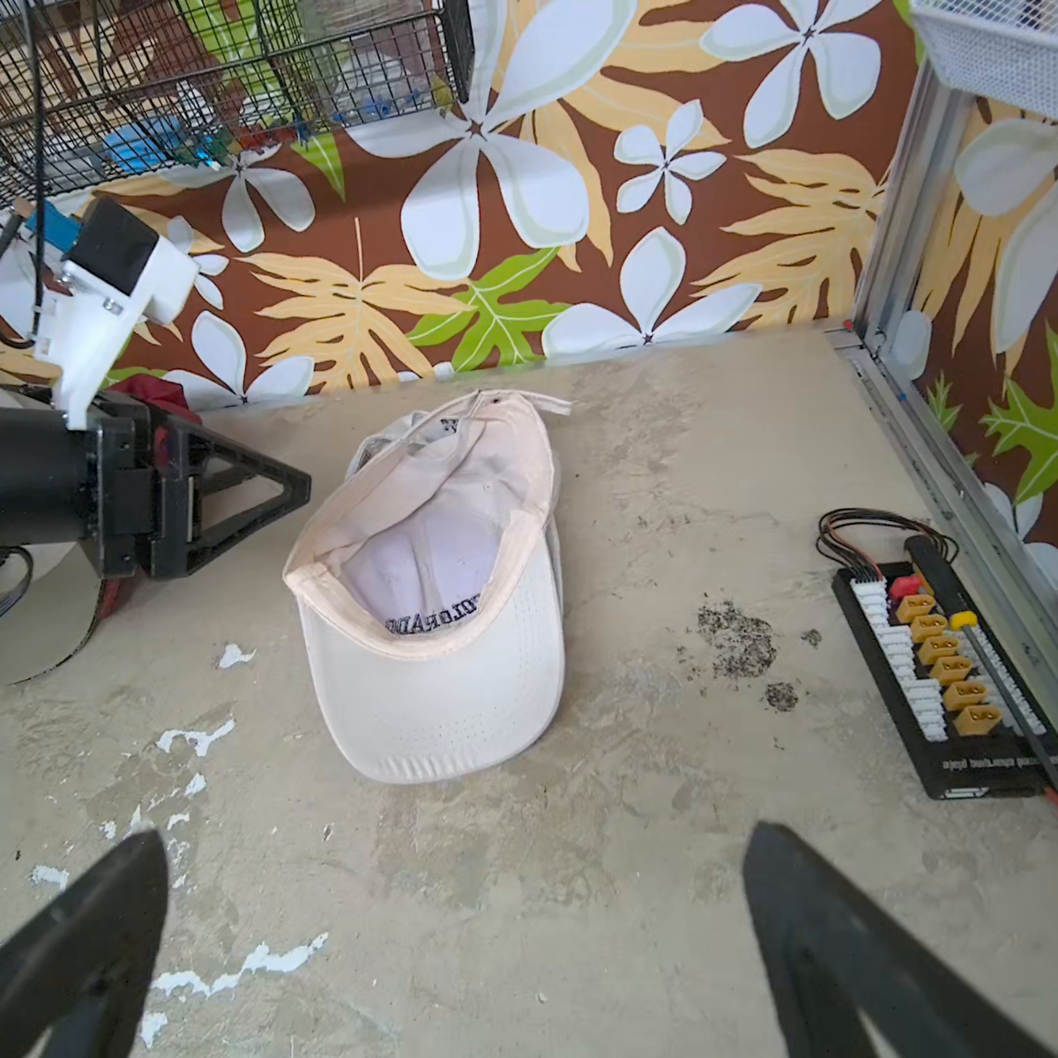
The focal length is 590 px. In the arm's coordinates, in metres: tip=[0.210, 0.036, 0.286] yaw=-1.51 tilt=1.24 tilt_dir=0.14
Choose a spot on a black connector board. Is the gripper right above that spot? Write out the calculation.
Black connector board: pixel (937, 679)
Where the gripper would land: (578, 1056)
Error right in the image ≈ 0.229 m
Error up in the image ≈ 0.156 m
Image right, in the arm's axes = (cos(yaw), sin(yaw)) = (cos(-1.51), sin(-1.51)) = (0.061, -0.998)
Image up, in the arm's axes = (-sin(yaw), cos(yaw)) = (0.998, 0.061)
Move = error right * image right + error up * image up = 0.229 * (0.061, -0.998) + 0.156 * (0.998, 0.061) = (0.170, -0.219) m
Goal = tip + move = (0.210, 0.036) + (0.170, -0.219) = (0.380, -0.183) m
Distance to move = sqrt(0.170^2 + (-0.219)^2) = 0.277 m
Lined up (within 0.02 m)? 0.277 >= 0.02, so no
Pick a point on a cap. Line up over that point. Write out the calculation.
Cap: pixel (435, 596)
Where the gripper would land: (578, 1056)
Error right in the image ≈ -0.076 m
Error up in the image ≈ 0.263 m
Image right, in the arm's axes = (cos(yaw), sin(yaw)) = (cos(-1.51), sin(-1.51)) = (0.061, -0.998)
Image up, in the arm's axes = (-sin(yaw), cos(yaw)) = (0.998, 0.061)
Move = error right * image right + error up * image up = -0.076 * (0.061, -0.998) + 0.263 * (0.998, 0.061) = (0.258, 0.092) m
Goal = tip + move = (0.210, 0.036) + (0.258, 0.092) = (0.468, 0.128) m
Distance to move = sqrt(0.258^2 + 0.092^2) = 0.274 m
Lined up before moving (within 0.02 m)? 0.274 >= 0.02, so no
